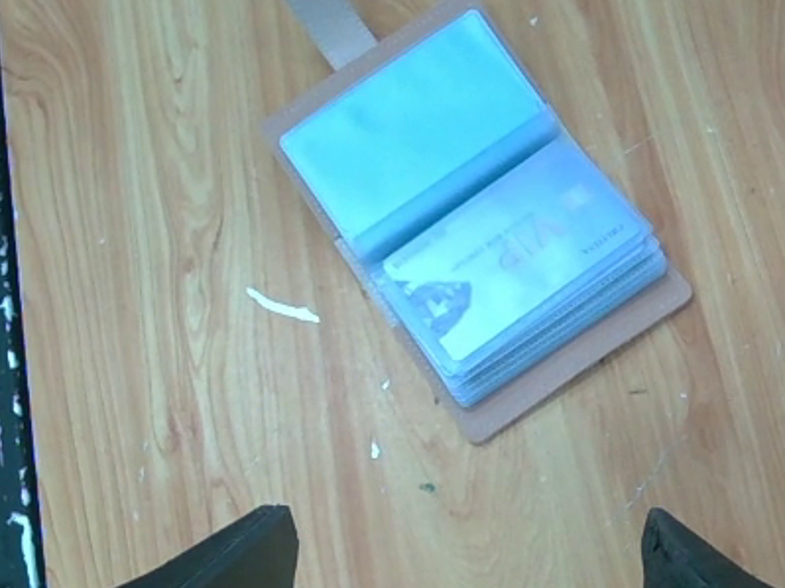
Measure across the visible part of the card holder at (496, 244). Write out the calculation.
Physical size ≈ 9.9 cm
Edge pixels: (329, 231), (537, 89)
Apparent size = sqrt((537 - 329)^2 + (231 - 89)^2) = 252 px
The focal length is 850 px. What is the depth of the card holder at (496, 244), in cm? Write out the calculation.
Distance = focal length * physical size / apparent size = 850 * 9.9 / 252 = 33.4 cm
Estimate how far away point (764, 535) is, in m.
0.31
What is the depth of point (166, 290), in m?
0.35
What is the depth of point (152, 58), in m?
0.37
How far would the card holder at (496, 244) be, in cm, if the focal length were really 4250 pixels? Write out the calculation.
Distance = focal length * physical size / apparent size = 4250 * 9.9 / 252 = 167.0 cm
